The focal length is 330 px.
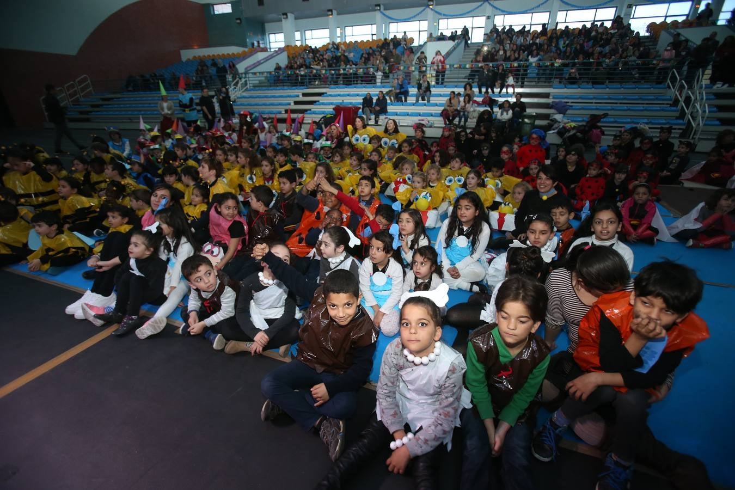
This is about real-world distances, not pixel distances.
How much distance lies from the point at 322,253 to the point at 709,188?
7471 mm

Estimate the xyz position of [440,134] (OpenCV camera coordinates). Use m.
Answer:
(2.39, -3.65, 10.86)

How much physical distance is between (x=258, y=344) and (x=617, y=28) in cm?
1812

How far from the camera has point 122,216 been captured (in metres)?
3.36

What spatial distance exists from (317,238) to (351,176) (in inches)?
88.3

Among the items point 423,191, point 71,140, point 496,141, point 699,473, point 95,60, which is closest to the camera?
point 699,473

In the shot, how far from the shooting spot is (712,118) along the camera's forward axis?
8742 mm

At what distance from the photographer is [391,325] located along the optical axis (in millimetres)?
2623

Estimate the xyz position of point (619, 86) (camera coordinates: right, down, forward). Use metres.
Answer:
(8.32, -5.22, 10.89)

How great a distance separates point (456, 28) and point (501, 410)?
71.8ft

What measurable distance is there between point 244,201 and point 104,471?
4190 millimetres

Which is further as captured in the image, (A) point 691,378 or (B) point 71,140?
(B) point 71,140

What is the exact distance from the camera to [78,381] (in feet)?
7.50

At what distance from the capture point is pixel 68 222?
426cm

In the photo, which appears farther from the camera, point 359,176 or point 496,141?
point 496,141

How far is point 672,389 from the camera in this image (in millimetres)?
2121

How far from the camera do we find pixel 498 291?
1739mm

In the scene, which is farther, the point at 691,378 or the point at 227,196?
the point at 227,196

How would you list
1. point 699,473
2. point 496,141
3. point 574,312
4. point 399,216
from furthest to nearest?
point 496,141 > point 399,216 > point 574,312 > point 699,473

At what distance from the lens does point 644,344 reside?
1535 mm

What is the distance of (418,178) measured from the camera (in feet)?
15.4

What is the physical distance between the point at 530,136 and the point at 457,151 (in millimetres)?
1408

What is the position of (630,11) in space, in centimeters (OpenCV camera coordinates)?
(1200, -1066, 1506)
